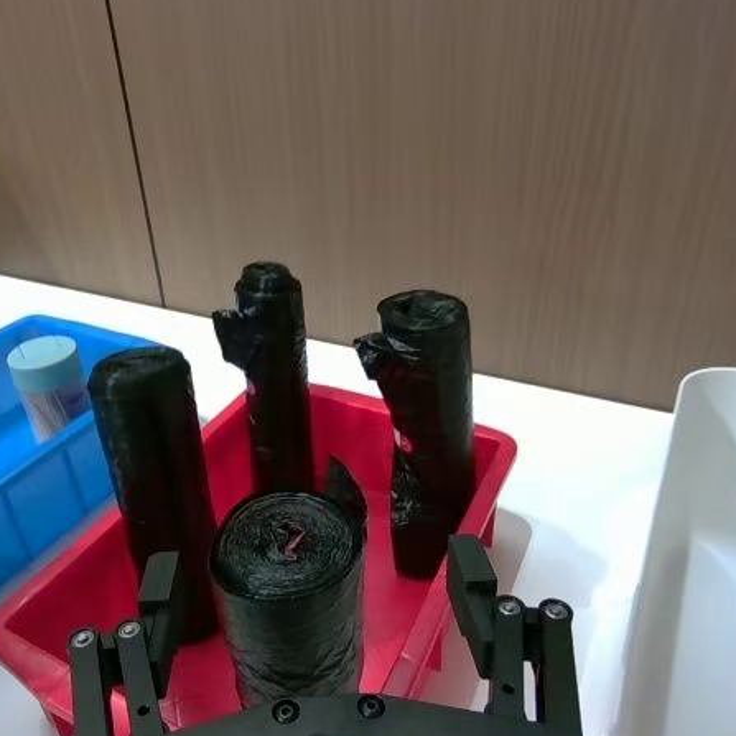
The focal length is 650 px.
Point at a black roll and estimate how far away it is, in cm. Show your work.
Pixel: (140, 387)
Endpoints: (119, 502), (207, 487)
Span in pixels = √((207 − 119)² + (502 − 487)²) = 89 px
True span ≈ 4.1 cm
Distance = focal length × true span ÷ span in pixels = 650 × 4.1 ÷ 89 = 29.9 cm
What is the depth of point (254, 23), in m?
0.53
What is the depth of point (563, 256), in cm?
49.3
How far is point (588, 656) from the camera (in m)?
0.33
